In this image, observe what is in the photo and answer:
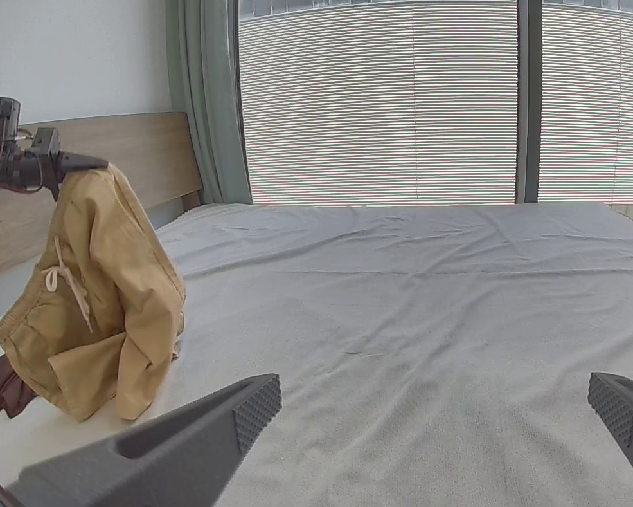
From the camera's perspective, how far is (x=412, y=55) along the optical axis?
130.2cm

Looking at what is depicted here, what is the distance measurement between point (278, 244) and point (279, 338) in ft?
1.68

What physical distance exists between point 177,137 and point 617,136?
6.845ft

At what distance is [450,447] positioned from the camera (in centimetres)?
36.2

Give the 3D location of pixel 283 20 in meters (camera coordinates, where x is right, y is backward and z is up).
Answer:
(-0.230, -1.438, 1.103)

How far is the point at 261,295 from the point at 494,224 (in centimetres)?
79.3

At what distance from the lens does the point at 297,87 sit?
1.52 metres

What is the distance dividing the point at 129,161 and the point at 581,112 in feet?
6.42

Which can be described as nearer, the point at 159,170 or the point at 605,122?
the point at 605,122

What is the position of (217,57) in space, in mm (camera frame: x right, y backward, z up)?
(-510, -1432, 870)

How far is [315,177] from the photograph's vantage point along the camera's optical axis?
5.405ft

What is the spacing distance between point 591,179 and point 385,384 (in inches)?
54.49

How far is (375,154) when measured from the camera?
4.971 feet

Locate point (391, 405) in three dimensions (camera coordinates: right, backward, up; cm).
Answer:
(9.5, -45.3, -21.8)

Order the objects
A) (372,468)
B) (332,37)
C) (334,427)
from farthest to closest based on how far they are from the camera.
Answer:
(332,37)
(334,427)
(372,468)

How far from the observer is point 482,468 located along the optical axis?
32.1cm

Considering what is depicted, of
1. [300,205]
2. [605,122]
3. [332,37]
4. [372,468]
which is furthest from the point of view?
[300,205]

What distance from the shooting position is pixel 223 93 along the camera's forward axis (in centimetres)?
150.1

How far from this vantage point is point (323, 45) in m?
1.42

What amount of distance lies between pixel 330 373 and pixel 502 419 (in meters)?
0.28

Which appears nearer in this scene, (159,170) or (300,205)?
(159,170)

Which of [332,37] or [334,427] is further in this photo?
[332,37]

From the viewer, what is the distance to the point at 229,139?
5.218 ft
